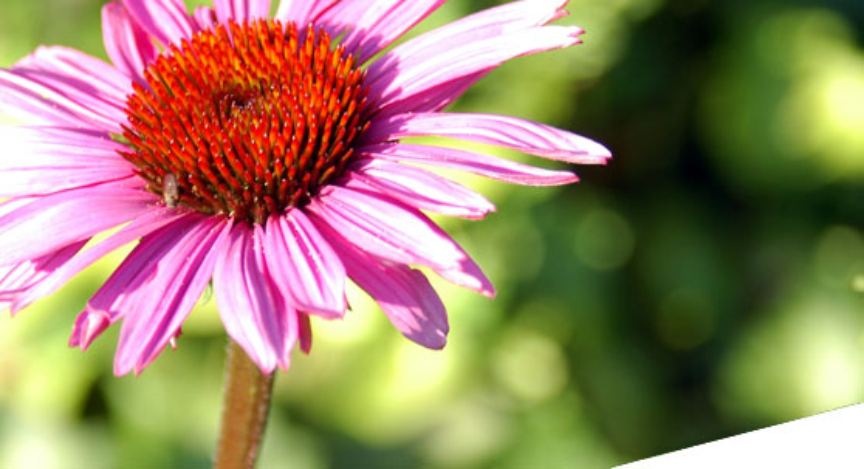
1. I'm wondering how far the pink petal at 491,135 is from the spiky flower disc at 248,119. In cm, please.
My estimate is 3.7 centimetres.
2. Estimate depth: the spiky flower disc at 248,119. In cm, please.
Around 24.3 centimetres.
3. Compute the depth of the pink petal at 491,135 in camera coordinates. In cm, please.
Approximately 22.9 centimetres.
